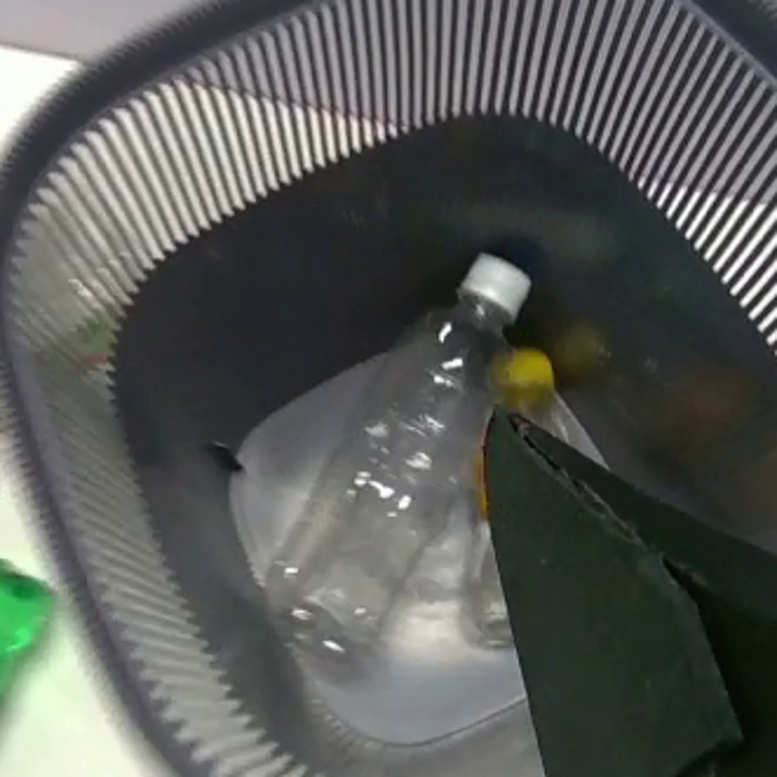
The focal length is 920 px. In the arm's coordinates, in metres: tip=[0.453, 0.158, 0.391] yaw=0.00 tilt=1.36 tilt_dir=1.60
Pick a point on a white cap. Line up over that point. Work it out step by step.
White cap: pixel (496, 280)
Where the gripper would land: (357, 680)
Error right in the picture ≈ 0.077 m
Error up in the picture ≈ 0.171 m
Picture right, in the arm's axes = (cos(yaw), sin(yaw)) = (cos(0.00), sin(0.00)) = (1.000, 0.000)
Picture up, in the arm's axes = (-sin(yaw), cos(yaw)) = (0.000, 1.000)
Move = error right * picture right + error up * picture up = 0.077 * (1.000, 0.000) + 0.171 * (0.000, 1.000) = (0.077, 0.171) m
Goal = tip + move = (0.453, 0.158) + (0.077, 0.171) = (0.530, 0.329) m
Length of the move = sqrt(0.077^2 + 0.171^2) = 0.188 m
Lined up before the move (within 0.02 m)? 0.188 >= 0.02, so no
